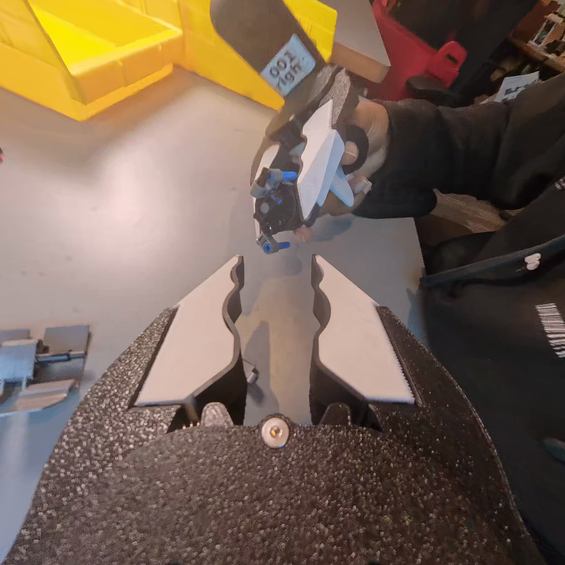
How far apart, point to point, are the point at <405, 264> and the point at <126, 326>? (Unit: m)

roughly 0.297 metres

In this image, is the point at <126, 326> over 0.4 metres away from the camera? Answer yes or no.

no

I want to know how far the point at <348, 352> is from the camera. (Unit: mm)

roughly 76 millimetres

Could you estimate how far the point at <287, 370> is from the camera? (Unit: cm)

roughly 19.0 centimetres

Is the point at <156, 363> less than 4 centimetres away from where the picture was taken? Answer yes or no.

no

